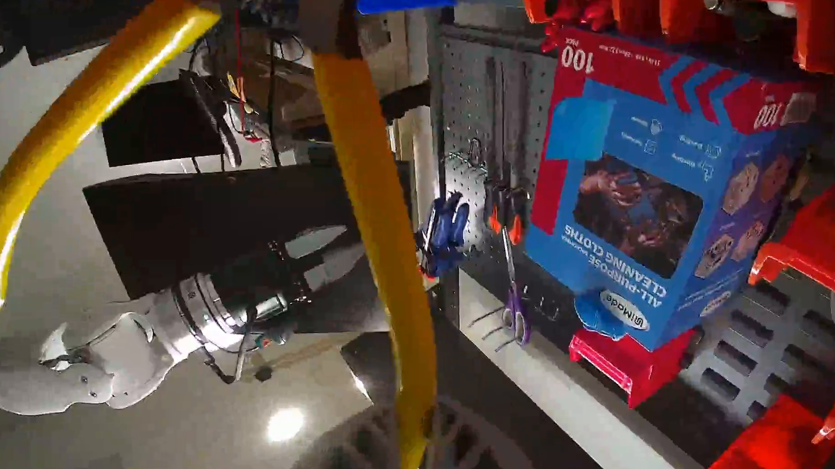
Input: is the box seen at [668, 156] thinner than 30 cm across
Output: Yep
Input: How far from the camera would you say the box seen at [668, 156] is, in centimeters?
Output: About 31.0 cm from the camera.
